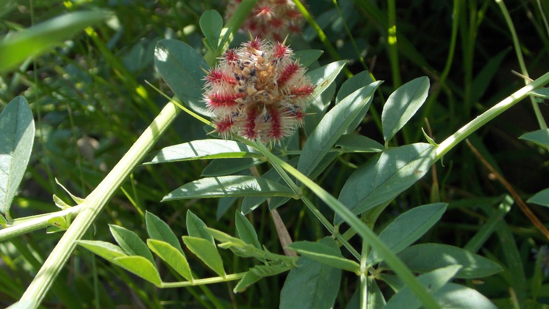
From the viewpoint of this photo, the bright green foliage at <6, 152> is twenty-one centimetres away.
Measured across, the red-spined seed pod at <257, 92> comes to three centimetres.
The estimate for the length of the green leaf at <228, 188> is three centimetres.
